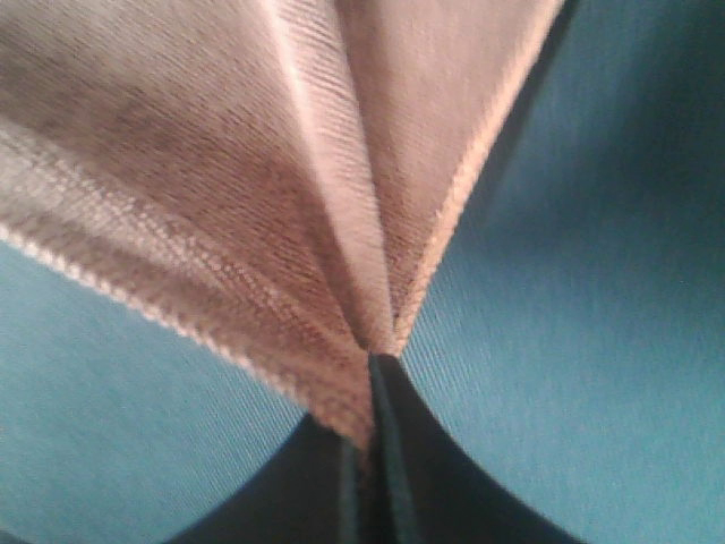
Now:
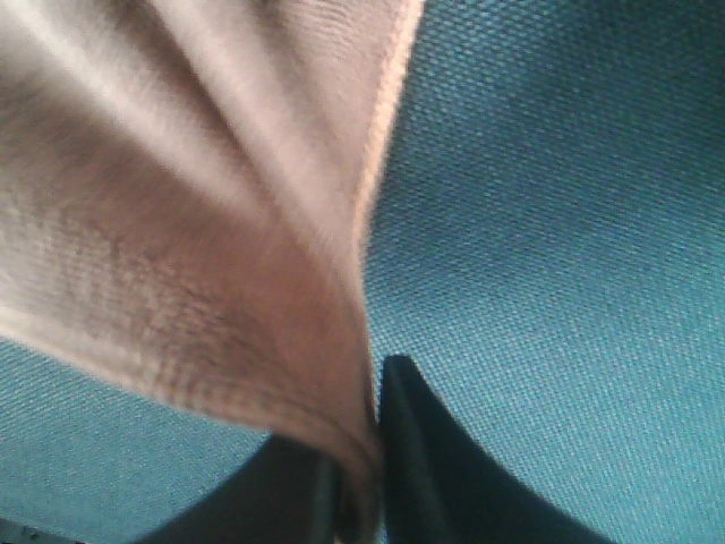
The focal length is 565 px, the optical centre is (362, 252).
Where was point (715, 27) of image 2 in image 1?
out of view
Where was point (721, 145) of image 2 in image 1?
out of view
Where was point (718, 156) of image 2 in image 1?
out of view
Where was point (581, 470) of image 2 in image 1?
out of view
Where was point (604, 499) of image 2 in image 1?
out of view
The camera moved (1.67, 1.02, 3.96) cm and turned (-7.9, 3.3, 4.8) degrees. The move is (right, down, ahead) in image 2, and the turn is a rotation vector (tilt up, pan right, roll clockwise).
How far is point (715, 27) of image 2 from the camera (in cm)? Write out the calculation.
Match in image 1: out of view, so can't triangulate
Depth ≈ 11.2 cm
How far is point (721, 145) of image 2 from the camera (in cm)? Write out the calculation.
Match in image 1: out of view, so can't triangulate
Depth ≈ 12.5 cm
